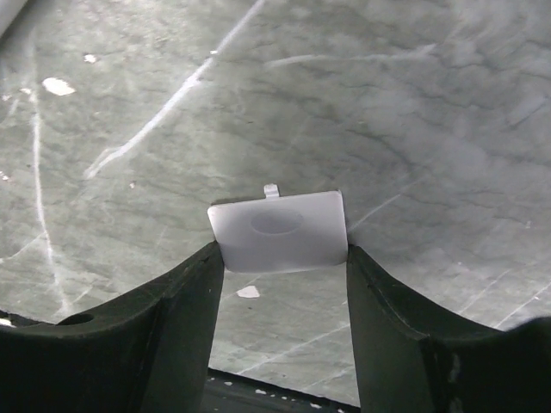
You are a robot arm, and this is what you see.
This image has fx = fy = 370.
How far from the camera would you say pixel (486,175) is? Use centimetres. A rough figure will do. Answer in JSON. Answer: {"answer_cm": 12}
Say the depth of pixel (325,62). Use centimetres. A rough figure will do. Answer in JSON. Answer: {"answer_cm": 10}
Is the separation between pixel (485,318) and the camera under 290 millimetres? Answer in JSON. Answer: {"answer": true}
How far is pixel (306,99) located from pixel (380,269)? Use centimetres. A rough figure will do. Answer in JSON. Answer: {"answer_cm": 6}
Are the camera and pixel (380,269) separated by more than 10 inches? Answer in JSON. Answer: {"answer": false}
